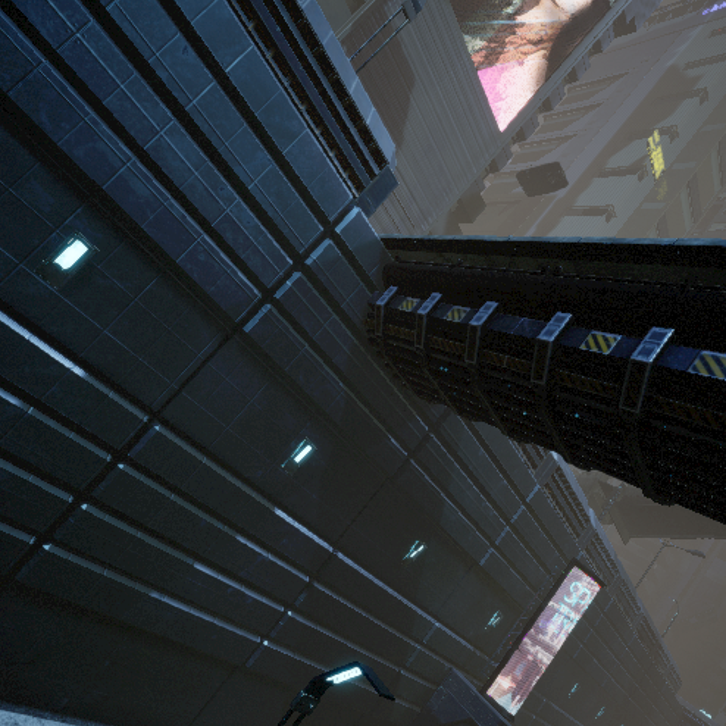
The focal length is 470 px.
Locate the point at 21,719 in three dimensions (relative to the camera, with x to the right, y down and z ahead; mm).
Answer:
(-6529, 6813, 8240)

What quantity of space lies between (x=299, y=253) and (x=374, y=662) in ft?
40.5

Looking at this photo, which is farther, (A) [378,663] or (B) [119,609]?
(A) [378,663]

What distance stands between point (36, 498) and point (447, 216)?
89.2 feet

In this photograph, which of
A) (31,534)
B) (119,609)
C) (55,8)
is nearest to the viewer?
(55,8)

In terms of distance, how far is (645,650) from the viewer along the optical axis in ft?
94.7

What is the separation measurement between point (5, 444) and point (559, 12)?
4647cm

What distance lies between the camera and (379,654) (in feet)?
46.9

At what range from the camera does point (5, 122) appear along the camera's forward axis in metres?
6.77

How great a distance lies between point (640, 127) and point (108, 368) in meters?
64.1

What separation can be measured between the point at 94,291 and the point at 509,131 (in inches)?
1011

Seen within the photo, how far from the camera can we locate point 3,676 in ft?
26.8

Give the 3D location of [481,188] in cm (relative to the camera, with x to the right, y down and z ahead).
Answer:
(744, -1089, 3107)

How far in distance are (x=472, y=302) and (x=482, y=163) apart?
68.1 feet

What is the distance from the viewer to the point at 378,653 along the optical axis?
46.8 ft

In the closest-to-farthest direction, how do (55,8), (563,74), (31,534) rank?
(55,8) → (31,534) → (563,74)

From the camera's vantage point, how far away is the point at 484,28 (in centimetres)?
4453

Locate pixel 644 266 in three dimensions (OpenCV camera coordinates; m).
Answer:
(3.80, -1.27, 6.63)

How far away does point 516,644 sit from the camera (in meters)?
18.0

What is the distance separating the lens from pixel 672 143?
52.6 meters

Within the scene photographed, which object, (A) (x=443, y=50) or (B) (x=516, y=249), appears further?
(A) (x=443, y=50)

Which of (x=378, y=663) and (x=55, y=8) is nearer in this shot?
(x=55, y=8)

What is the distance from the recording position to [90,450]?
26.4 ft
